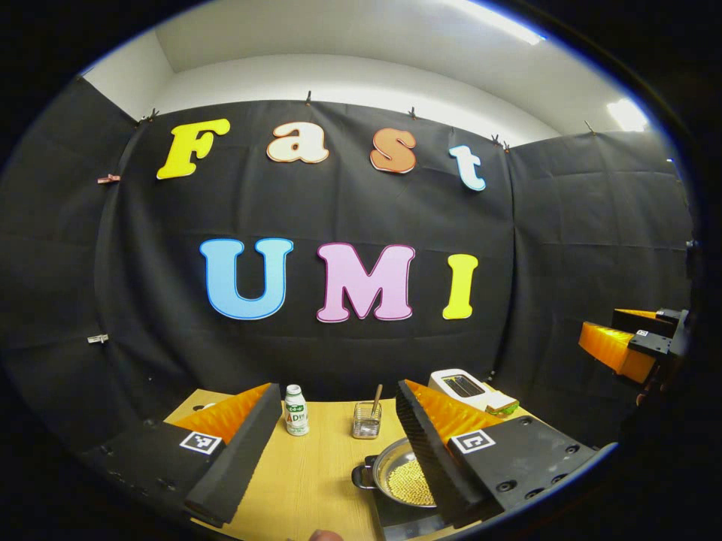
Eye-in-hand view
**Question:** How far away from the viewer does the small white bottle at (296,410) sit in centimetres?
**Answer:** About 50.6 centimeters.

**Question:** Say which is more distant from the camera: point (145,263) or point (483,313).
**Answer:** Point (483,313).

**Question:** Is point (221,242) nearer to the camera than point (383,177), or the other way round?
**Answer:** Point (221,242).

